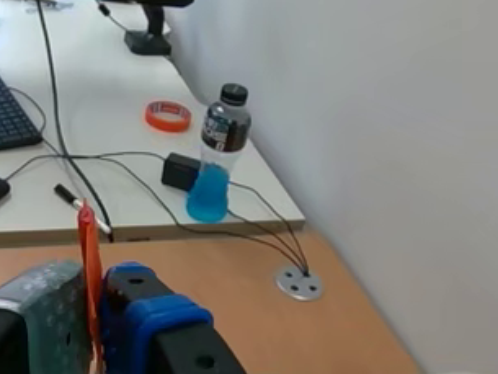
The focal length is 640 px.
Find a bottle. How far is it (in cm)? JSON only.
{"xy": [226, 128], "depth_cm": 92.2}
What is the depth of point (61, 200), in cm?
101.1
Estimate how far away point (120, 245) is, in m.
0.966
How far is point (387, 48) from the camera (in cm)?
89.7
